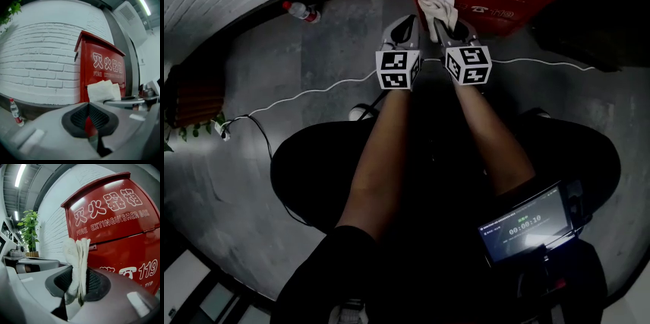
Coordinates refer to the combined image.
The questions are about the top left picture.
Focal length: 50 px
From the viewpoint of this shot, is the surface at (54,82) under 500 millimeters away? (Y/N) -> Y
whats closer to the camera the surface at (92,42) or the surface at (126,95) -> surface at (92,42)
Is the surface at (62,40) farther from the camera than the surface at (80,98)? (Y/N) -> Y
